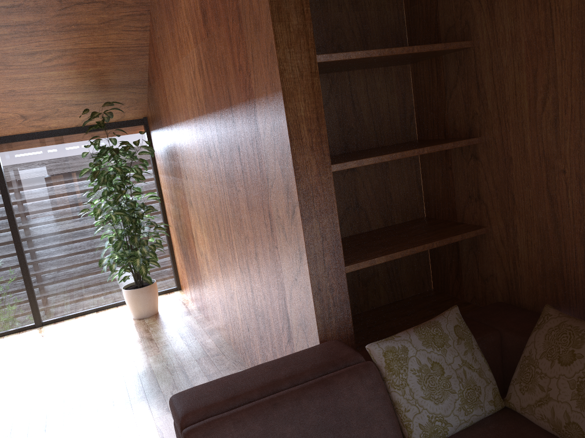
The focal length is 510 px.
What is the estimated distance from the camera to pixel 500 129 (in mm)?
1979

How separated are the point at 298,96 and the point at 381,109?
0.74m

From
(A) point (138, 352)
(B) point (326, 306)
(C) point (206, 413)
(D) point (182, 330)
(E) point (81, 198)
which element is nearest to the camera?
(C) point (206, 413)

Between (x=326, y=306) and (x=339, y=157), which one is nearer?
(x=326, y=306)

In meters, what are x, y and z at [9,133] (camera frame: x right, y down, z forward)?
(-2.19, -0.66, 4.02)

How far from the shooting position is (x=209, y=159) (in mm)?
2773

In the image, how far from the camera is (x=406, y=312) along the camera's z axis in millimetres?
2355

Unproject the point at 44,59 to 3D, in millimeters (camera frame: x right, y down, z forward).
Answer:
(-1652, -1060, 3457)

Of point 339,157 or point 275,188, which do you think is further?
point 339,157

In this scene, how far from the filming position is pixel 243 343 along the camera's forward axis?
2.95m

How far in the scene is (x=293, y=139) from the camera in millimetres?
1750

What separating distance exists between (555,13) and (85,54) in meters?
2.97

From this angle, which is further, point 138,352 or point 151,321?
point 151,321

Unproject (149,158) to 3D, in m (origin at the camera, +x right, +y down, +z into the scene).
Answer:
(-1.24, -0.52, 4.49)

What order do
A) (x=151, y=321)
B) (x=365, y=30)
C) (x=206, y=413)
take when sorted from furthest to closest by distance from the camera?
(x=151, y=321) → (x=365, y=30) → (x=206, y=413)

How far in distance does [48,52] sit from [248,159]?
2054mm

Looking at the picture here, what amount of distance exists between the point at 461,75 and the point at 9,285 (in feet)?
12.4

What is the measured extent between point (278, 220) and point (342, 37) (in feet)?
2.88

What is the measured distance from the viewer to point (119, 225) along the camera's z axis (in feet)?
14.6

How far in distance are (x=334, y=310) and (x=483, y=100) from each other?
1.02 metres

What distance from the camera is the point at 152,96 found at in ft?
13.0

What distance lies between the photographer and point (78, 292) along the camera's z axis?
4377 mm

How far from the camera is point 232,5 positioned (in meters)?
1.97
